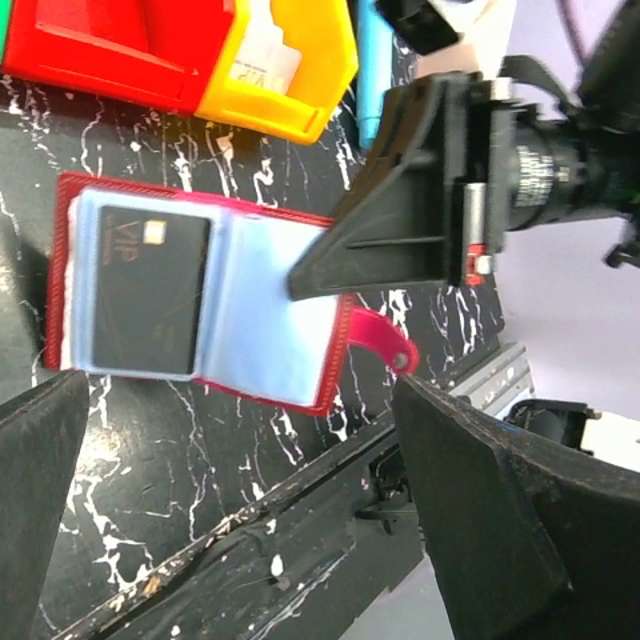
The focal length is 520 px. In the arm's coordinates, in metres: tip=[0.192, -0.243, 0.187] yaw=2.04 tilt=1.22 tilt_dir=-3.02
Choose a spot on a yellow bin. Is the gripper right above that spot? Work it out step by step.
Yellow bin: at (316, 27)
Going straight down, the gripper lands at: (17, 406)
Offset right in the image ≈ 0.168 m
Offset up in the image ≈ 0.288 m
Image right, in the arm's axes = (cos(yaw), sin(yaw)) = (cos(2.04), sin(2.04)) = (-0.452, 0.892)
Image up, in the arm's axes = (-sin(yaw), cos(yaw)) = (-0.892, -0.452)
Move = offset right × image right + offset up × image up = 0.168 × (-0.452, 0.892) + 0.288 × (-0.892, -0.452) = (-0.333, 0.020) m
Target = tip + move = (0.192, -0.243) + (-0.333, 0.020) = (-0.141, -0.223) m
Distance to move = √((-0.333)² + 0.020²) = 0.334 m
Lined up (within 0.02 m)? 0.334 ≥ 0.02, so no
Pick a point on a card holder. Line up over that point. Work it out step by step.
Card holder: at (251, 343)
Going straight down, the gripper lands at: (17, 406)
Offset right in the image ≈ 0.080 m
Offset up in the image ≈ 0.032 m
Image right, in the arm's axes = (cos(yaw), sin(yaw)) = (cos(2.04), sin(2.04)) = (-0.452, 0.892)
Image up, in the arm's axes = (-sin(yaw), cos(yaw)) = (-0.892, -0.452)
Move = offset right × image right + offset up × image up = 0.080 × (-0.452, 0.892) + 0.032 × (-0.892, -0.452) = (-0.065, 0.057) m
Target = tip + move = (0.192, -0.243) + (-0.065, 0.057) = (0.127, -0.186) m
Distance to move = √((-0.065)² + 0.057²) = 0.086 m
Lined up before moving (within 0.02 m)? 0.086 ≥ 0.02, so no
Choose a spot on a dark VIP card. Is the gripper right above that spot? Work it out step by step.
Dark VIP card: at (151, 266)
Going straight down, the gripper lands at: (17, 406)
Offset right in the image ≈ 0.029 m
Offset up in the image ≈ 0.065 m
Image right, in the arm's axes = (cos(yaw), sin(yaw)) = (cos(2.04), sin(2.04)) = (-0.452, 0.892)
Image up, in the arm's axes = (-sin(yaw), cos(yaw)) = (-0.892, -0.452)
Move = offset right × image right + offset up × image up = 0.029 × (-0.452, 0.892) + 0.065 × (-0.892, -0.452) = (-0.071, -0.004) m
Target = tip + move = (0.192, -0.243) + (-0.071, -0.004) = (0.121, -0.247) m
Distance to move = √((-0.071)² + (-0.004)²) = 0.071 m
Lined up (within 0.02 m)? 0.071 ≥ 0.02, so no
